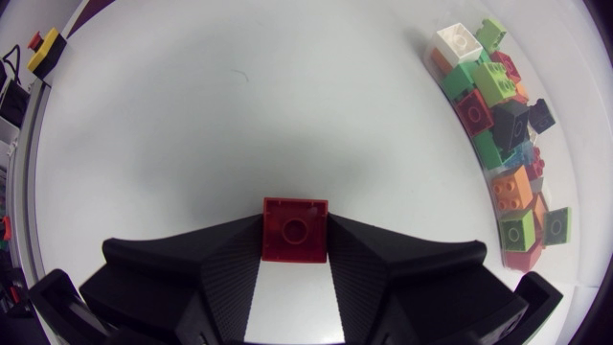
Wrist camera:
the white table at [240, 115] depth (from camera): 14.2 centimetres.
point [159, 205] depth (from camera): 12.2 centimetres.
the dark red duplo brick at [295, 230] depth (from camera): 9.6 centimetres.
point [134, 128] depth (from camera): 13.6 centimetres.
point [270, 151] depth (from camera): 13.5 centimetres.
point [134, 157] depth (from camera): 13.0 centimetres.
